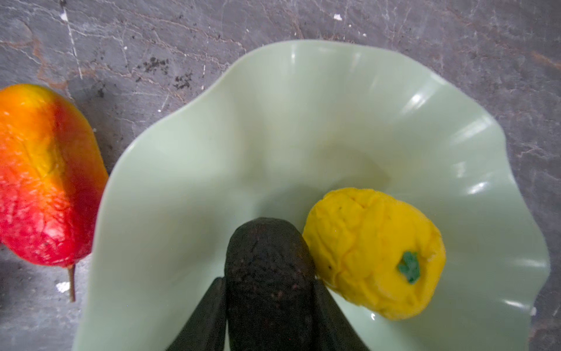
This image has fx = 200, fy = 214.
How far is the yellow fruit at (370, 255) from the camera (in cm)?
9.5
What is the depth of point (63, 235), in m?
0.093
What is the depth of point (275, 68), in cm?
8.7
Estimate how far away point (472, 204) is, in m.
0.117
